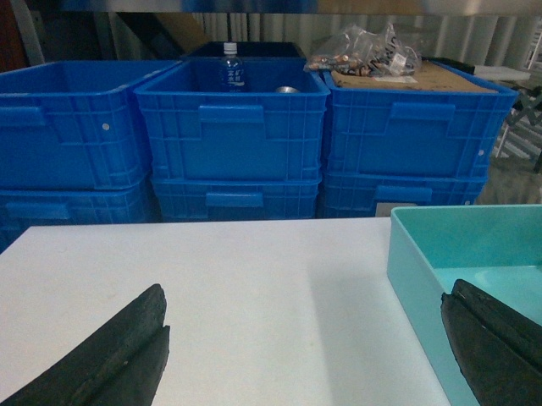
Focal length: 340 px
farther object (the point at (251, 128) | the white desk seen at (238, 288)): point at (251, 128)
shallower of the point at (180, 212) and the point at (190, 332): point at (190, 332)
the point at (391, 262) compared to the point at (389, 384), nearer: point at (389, 384)
straight-line distance the point at (391, 262) to the white desk seen at (238, 288) (cm): 20.5
